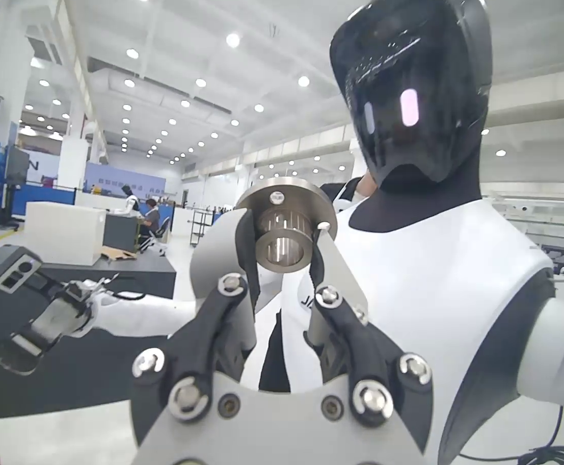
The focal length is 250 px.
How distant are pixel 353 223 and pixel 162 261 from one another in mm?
1249

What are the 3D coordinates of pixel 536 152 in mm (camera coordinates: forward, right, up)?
(5010, 5592, 1766)

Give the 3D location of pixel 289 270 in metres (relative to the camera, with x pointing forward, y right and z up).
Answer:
(0.141, 0.004, -0.022)

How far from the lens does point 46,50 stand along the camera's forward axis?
15.337ft

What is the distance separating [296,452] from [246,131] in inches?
331.77

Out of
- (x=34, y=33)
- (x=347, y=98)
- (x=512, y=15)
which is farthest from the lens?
(x=34, y=33)

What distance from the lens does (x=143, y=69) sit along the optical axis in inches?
216.01

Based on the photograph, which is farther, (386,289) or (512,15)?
(512,15)

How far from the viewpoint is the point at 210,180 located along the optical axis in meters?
7.502

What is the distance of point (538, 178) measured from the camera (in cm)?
518.5

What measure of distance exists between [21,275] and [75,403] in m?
1.034

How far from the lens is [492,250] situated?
21.9cm

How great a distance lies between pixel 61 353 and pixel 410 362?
1.335 metres

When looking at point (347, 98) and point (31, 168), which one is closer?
point (347, 98)

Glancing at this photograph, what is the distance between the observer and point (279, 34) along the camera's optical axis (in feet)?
13.539

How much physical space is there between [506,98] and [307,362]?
5.974 meters

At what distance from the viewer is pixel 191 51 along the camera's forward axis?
189.27 inches

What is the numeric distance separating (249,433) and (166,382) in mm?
29

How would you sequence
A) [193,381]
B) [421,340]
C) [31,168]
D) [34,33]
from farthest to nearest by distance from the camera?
[31,168]
[34,33]
[421,340]
[193,381]

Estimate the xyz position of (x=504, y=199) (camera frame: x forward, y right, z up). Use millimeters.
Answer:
(6009, 5684, 839)

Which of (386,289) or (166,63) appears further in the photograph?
(166,63)

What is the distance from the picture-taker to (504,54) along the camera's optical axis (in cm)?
355.1

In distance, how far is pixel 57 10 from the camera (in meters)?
3.618
